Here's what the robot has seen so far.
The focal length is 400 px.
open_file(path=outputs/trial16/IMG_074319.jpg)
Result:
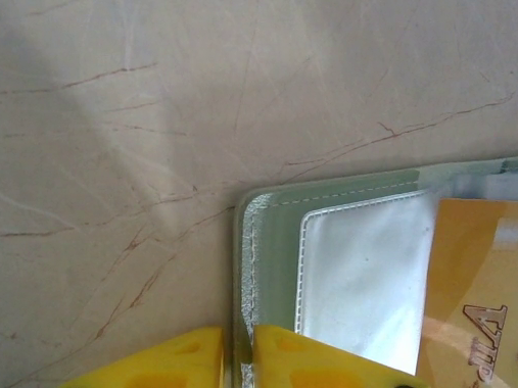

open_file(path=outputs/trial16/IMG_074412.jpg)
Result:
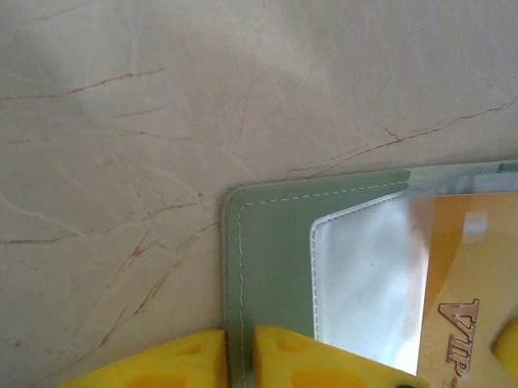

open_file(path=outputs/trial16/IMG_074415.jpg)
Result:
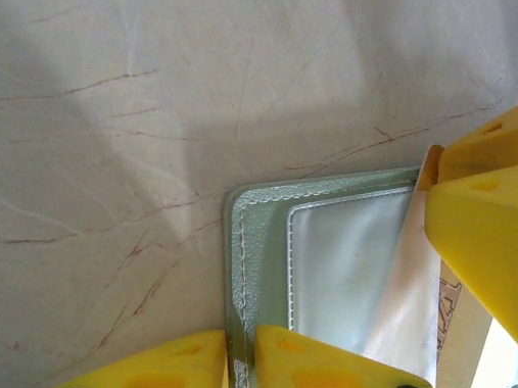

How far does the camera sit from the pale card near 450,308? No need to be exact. about 5 inches
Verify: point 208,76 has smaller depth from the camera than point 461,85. yep
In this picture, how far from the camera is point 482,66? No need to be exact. about 5 inches
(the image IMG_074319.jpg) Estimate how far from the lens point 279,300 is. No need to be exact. about 4 inches
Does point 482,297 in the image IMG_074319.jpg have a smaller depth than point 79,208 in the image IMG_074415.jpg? nope
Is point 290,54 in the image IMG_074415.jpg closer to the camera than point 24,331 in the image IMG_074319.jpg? nope
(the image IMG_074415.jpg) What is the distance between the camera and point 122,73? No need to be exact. about 3 inches
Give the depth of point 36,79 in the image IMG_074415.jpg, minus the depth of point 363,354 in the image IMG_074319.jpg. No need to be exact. -2 inches
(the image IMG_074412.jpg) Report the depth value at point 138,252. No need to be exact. about 3 inches
